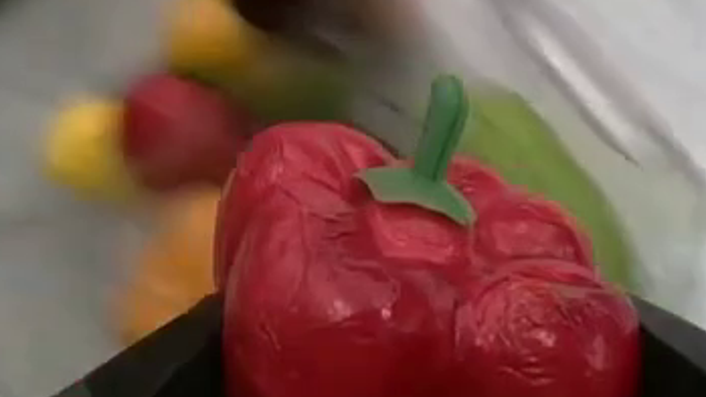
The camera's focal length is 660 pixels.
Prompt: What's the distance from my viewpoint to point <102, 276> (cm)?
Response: Approximately 33.8 centimeters.

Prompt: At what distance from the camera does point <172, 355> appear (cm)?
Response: Approximately 8.1 centimeters.

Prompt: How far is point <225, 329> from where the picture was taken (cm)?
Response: Approximately 8.8 centimeters.

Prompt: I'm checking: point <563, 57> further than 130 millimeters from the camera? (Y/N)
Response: Y.

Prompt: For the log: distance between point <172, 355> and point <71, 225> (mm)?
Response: Approximately 301 millimeters.

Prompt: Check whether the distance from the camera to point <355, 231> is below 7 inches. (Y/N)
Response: Y.

